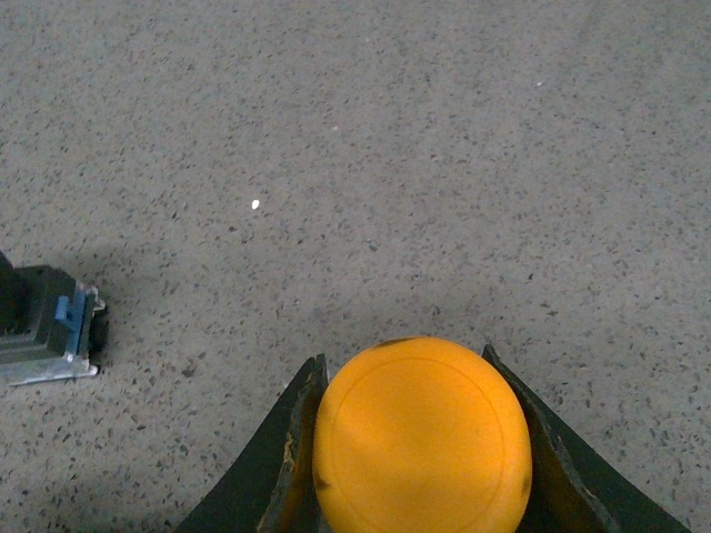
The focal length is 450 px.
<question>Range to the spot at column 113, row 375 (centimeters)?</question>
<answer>The spot at column 113, row 375 sits about 16.2 centimeters away.</answer>
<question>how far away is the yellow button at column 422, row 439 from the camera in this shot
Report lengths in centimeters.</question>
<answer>The depth is 7.2 centimeters.</answer>
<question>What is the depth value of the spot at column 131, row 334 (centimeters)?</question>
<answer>Somewhere near 16.9 centimeters.</answer>
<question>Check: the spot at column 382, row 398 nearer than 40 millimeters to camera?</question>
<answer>no</answer>
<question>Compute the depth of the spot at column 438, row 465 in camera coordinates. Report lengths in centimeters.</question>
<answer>That's 7.0 centimeters.</answer>
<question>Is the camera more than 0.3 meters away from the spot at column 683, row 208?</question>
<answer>no</answer>
